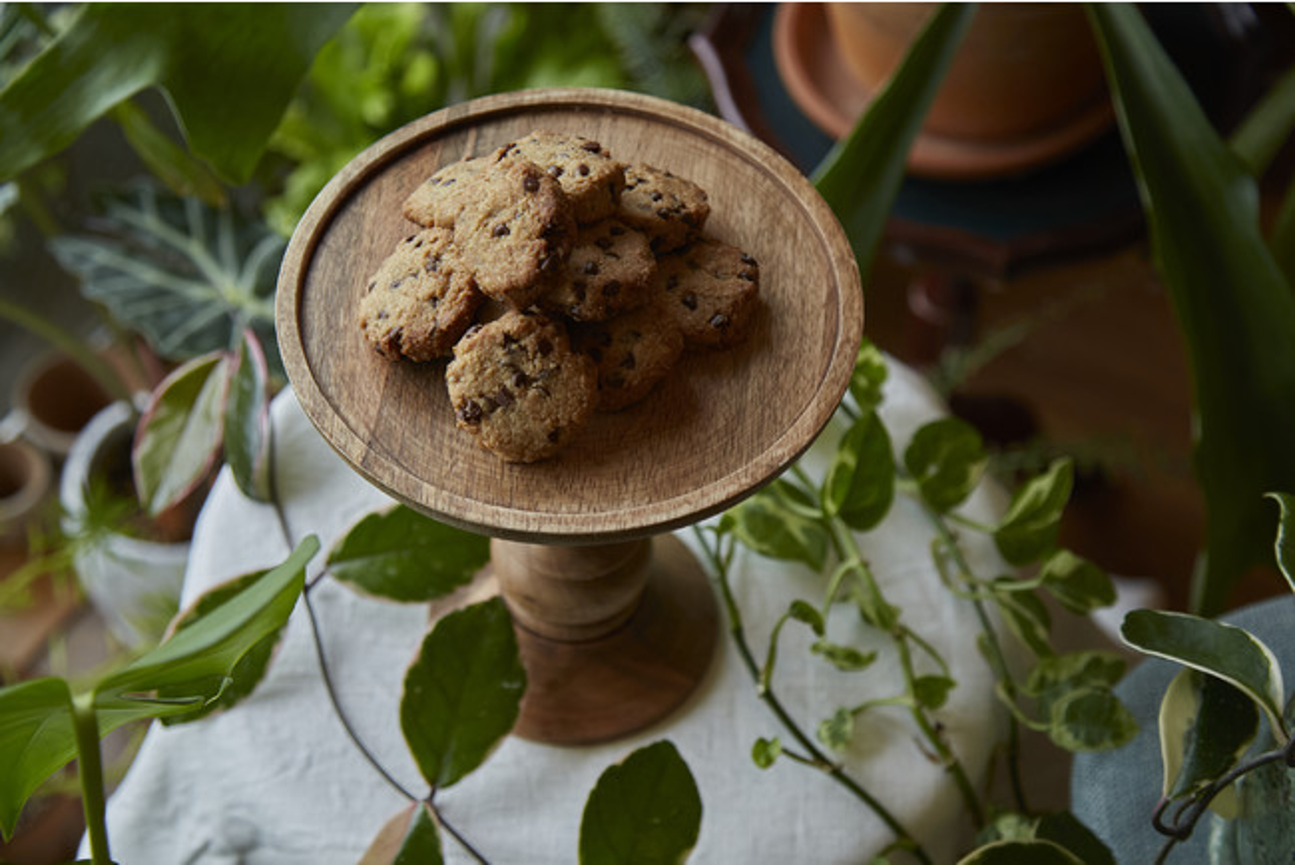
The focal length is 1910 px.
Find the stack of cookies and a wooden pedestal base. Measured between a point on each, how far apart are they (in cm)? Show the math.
Stack of cookies: pixel (554, 288), depth ≈ 85.7 cm
Wooden pedestal base: pixel (612, 656), depth ≈ 105.0 cm
Gap in the image plane ≈ 19.0 cm
Depth gap = 105.0 − 85.7 = 19.3 cm
Straight-line distance = √(gap in the image plane² + depth gap²) = √(19.0² + 19.3²) = 27.1 cm
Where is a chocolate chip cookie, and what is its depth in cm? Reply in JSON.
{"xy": [520, 387], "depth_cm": 83.2}
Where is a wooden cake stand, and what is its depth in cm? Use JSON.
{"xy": [628, 461], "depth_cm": 85.1}
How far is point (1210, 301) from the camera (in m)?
1.036
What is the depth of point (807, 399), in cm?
85.7
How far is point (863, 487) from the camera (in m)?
1.009
